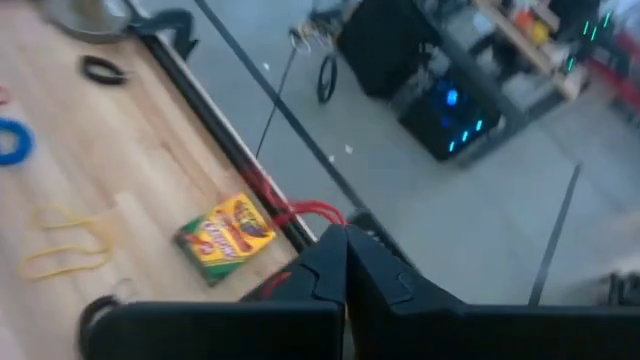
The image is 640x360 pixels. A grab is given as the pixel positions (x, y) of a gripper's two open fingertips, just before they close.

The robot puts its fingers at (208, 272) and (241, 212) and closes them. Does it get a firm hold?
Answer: No

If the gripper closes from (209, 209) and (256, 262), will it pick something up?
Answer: Yes

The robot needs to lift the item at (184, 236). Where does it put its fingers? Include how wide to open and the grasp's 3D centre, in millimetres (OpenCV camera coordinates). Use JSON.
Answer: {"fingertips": [[203, 211], [249, 269]], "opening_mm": 90, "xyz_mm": [-112, 70, 394]}

